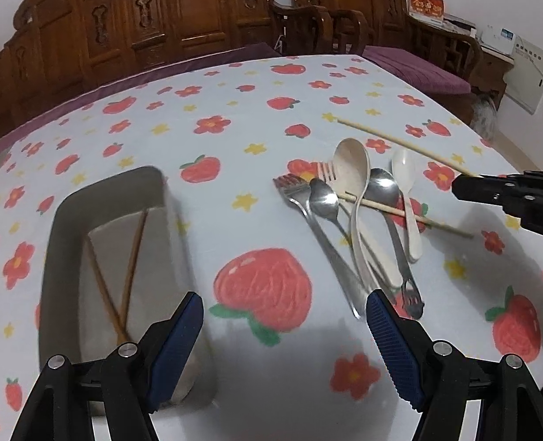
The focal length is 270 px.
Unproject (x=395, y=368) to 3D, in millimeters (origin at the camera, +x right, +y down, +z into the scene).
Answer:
(44, 53, 79)

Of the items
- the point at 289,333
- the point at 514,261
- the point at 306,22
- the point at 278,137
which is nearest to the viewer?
the point at 289,333

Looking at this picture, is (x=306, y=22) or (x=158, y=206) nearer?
(x=158, y=206)

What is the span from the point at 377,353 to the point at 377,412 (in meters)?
0.046

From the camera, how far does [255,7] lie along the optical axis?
3.200 ft

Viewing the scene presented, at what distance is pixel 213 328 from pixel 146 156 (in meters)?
0.261

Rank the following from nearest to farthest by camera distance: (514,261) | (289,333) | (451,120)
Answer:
(289,333)
(514,261)
(451,120)

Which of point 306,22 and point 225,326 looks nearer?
point 225,326

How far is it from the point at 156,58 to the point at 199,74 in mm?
692

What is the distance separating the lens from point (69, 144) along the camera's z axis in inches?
15.58

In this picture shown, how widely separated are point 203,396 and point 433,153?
39.7 centimetres

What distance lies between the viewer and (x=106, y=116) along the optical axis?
452 mm

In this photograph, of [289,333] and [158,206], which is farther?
[158,206]

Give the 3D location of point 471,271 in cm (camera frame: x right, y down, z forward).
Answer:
(19.4, 4.9, 20.8)

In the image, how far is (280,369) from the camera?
17.0cm

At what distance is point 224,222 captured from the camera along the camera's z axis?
0.258 metres

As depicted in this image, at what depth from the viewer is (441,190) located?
0.921 ft

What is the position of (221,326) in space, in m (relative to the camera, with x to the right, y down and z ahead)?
(-0.039, 0.080, 0.192)

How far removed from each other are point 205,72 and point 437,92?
2.832ft

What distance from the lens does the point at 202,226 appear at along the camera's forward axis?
0.841 feet

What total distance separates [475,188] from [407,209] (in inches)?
3.89

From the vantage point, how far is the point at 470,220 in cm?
24.8

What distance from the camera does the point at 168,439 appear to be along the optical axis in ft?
0.436
